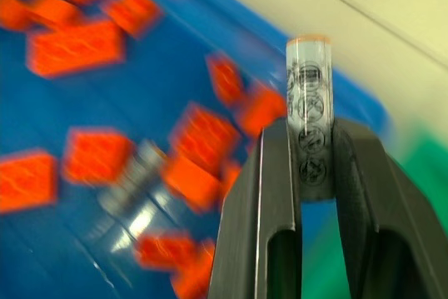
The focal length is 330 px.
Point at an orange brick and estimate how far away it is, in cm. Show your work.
Location: (28, 179)
Endpoints: (28, 151), (28, 207)
Apparent span = 207 − 151 = 56 px
Real span ≈ 3.6 cm
Distance from the camera = focal length × real span ÷ apparent span = 330 × 3.6 ÷ 56 = 21.2 cm
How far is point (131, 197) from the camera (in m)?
0.202
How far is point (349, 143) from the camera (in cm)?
7.6
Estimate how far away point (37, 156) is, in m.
0.213
